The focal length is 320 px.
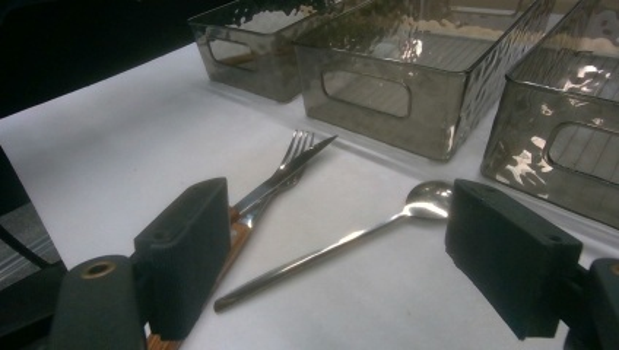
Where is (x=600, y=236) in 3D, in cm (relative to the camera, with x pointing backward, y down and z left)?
(-18.6, 3.7, -17.2)

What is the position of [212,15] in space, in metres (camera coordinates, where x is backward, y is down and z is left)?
(-0.405, -0.205, 0.124)

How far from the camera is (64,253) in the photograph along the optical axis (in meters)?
0.235

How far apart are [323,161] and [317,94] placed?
0.068m

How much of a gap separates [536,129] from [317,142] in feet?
0.547

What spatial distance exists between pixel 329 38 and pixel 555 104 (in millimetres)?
209

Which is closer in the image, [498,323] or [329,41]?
[498,323]

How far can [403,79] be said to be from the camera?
0.736ft

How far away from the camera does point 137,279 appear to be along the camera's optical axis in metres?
0.064

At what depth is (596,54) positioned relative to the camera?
344 millimetres

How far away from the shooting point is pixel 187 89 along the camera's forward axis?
1.368ft

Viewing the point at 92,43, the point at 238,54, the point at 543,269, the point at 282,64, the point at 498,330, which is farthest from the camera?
the point at 92,43

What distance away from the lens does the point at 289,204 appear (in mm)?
241

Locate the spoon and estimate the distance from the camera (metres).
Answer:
(329, 247), 0.204 metres

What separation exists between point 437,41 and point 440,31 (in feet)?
0.107

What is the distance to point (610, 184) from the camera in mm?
173

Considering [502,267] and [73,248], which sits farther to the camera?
[73,248]

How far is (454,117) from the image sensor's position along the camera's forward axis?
0.222 metres
